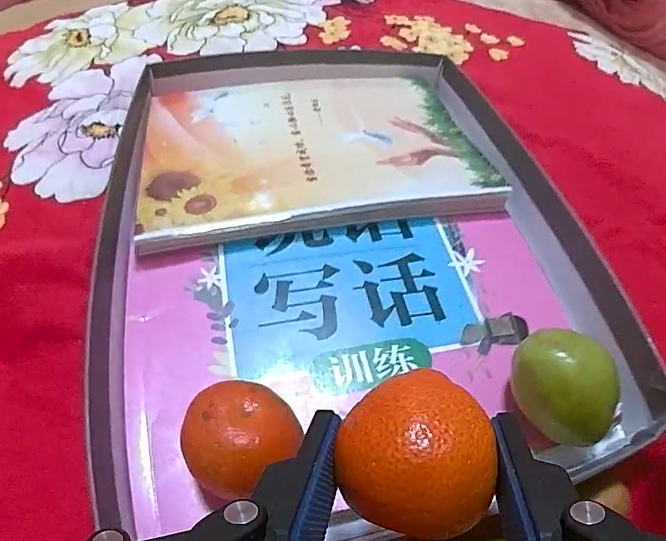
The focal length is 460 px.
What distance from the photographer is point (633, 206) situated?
266 millimetres

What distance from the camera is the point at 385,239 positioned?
0.23 m

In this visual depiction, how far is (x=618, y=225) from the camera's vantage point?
0.25m

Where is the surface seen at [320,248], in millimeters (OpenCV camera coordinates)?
(-6, -10, 223)

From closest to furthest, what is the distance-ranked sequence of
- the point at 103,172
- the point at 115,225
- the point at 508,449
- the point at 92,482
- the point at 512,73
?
the point at 508,449, the point at 92,482, the point at 115,225, the point at 103,172, the point at 512,73

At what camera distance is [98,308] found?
166mm

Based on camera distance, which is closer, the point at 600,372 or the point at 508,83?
the point at 600,372

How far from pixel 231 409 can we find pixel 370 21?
38.0 centimetres

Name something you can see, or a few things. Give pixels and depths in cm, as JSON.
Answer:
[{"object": "orange", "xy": [416, 452], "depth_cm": 9.1}]

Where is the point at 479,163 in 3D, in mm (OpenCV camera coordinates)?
(86, -65, 262)

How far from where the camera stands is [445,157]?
0.865 ft

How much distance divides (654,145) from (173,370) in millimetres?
384

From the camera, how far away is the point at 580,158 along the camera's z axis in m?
0.29

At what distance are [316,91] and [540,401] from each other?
0.799 feet

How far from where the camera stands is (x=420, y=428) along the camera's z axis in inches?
3.69

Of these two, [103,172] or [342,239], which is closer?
[342,239]

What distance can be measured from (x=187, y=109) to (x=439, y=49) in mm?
221

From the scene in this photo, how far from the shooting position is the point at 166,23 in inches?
14.38
